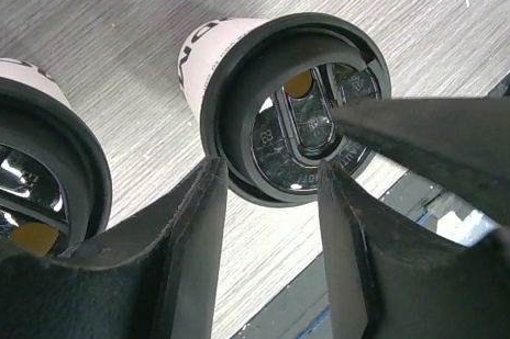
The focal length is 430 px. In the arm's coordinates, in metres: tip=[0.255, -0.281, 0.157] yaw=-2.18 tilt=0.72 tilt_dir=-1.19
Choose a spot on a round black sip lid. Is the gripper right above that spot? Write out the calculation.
Round black sip lid: at (17, 161)
Where the gripper would land: (248, 145)
Error right in the picture ≈ -0.076 m
Error up in the picture ≈ 0.008 m (measured parallel to the ground, though from here the point appears below the landing spot)
Picture right, in the arm's axes = (cos(yaw), sin(yaw)) = (cos(-2.18), sin(-2.18)) = (-0.572, -0.820)
Picture up, in the arm's axes = (-sin(yaw), cos(yaw)) = (0.820, -0.572)
Move = error right × picture right + error up × picture up = -0.076 × (-0.572, -0.820) + 0.008 × (0.820, -0.572) = (0.050, 0.058) m
Target = tip + move = (0.255, -0.281) + (0.050, 0.058) = (0.305, -0.223) m
Length of the move = √(0.050² + 0.058²) = 0.077 m
Lined up (within 0.02 m)? 0.077 ≥ 0.02, so no
